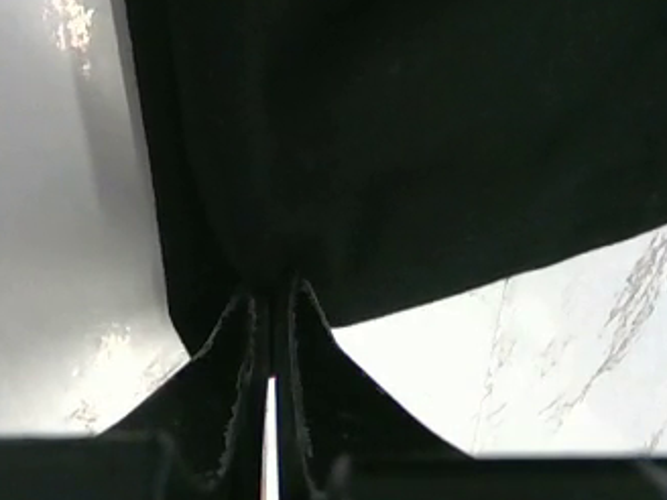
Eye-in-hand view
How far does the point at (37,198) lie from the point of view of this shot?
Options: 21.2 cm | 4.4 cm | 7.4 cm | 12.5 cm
12.5 cm
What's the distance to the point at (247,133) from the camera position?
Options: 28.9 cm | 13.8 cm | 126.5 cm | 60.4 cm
13.8 cm
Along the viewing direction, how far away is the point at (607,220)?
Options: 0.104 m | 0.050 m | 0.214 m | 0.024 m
0.214 m
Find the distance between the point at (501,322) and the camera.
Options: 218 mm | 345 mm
218 mm
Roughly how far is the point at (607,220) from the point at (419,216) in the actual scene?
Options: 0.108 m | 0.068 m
0.068 m
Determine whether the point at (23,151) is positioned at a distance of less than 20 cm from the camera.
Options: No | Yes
Yes
